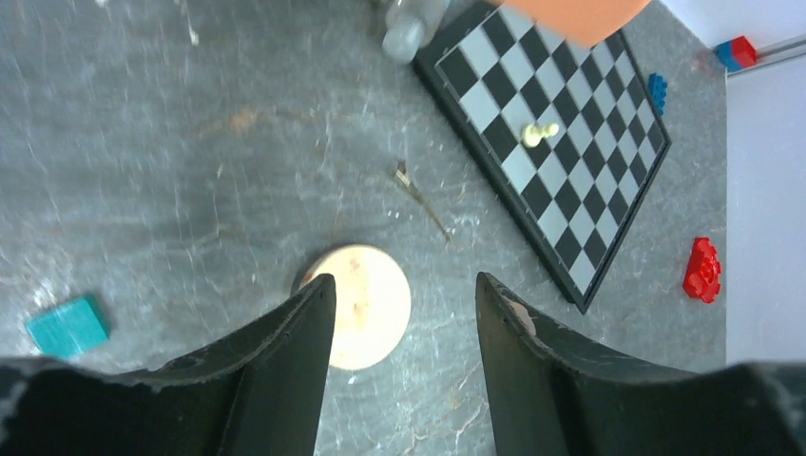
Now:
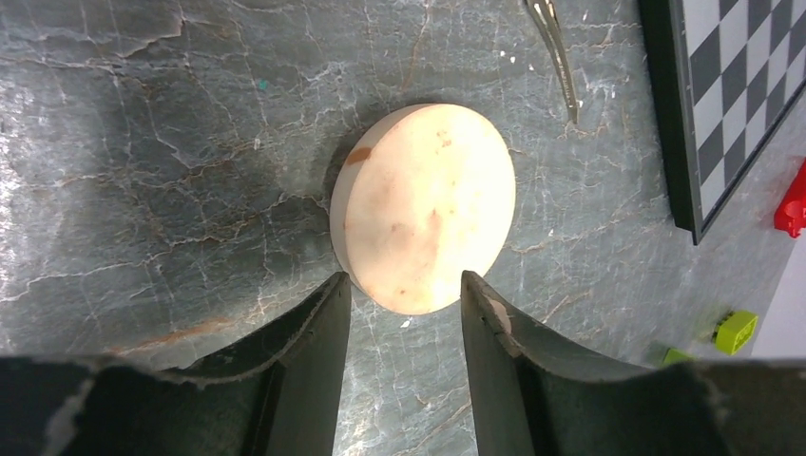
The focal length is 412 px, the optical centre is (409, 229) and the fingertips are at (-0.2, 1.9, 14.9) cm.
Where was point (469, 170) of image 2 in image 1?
[374, 279]
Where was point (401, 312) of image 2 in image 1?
[345, 368]
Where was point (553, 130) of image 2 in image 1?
[436, 249]
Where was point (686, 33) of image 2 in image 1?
[511, 182]
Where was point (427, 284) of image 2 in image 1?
[357, 349]
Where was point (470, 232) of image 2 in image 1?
[380, 316]
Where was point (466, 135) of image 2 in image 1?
[368, 260]
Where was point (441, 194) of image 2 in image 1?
[358, 294]
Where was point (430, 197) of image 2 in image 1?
[351, 296]
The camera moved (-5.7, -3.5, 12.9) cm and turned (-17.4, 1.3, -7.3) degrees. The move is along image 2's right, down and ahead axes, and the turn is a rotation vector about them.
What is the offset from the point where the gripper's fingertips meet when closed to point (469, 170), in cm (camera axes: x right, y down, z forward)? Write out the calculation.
In image 1: (374, 279)
Lens distortion: small
Without the rotation = (374, 279) rotated by (17.4, -1.3, 7.3) degrees = (366, 148)
Shift in x = 366 - 469 = -103 px
Pixels from centre = 366 - 409 = -43 px
Depth = (focal length * move right - pixels from centre * move ahead) / shift = (412 * (-5.7) - (-43) * 12.9) / (-103) = (-2348.4 - (-554.7)) / (-103) = -1793.7 / (-103) = 17.4 cm
Right of the camera = (x - centre x) * depth / focal length = (469 - 409) * 17.4 / 412 = 2.5 cm
Down from the camera = (y - centre y) * depth / focal length = (170 - 229) * 17.4 / 412 = -2.5 cm
From the fingertips = (right, down, depth) - fingertips = (2.5, -2.5, 17.4) - (-0.2, 1.9, 14.9) = (2.7, -4.4, 2.5) cm
If I closed now, would that point be between the fingertips? no
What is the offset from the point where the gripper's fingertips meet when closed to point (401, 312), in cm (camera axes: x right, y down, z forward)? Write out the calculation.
In image 1: (345, 368)
Lens distortion: small
Without the rotation = (345, 368) rotated by (17.4, -1.3, 7.3) degrees = (330, 229)
Shift in y = 229 - 312 = -83 px
Pixels from centre = 229 - 229 = 0 px
Depth = (focal length * move down - pixels from centre * move ahead) / shift = (412 * (-3.5) - 0 * 12.9) / (-83) = (-1442 - 0) / (-83) = -1442 / (-83) = 17.4 cm
Right of the camera = (x - centre x) * depth / focal length = (401 - 409) * 17.4 / 412 = -0.3 cm
Down from the camera = (y - centre y) * depth / focal length = (312 - 229) * 17.4 / 412 = 3.5 cm
From the fingertips = (right, down, depth) - fingertips = (-0.3, 3.5, 17.4) - (-0.2, 1.9, 14.9) = (-0.1, 1.6, 2.5) cm
If I closed now, would that point be between the fingertips? no
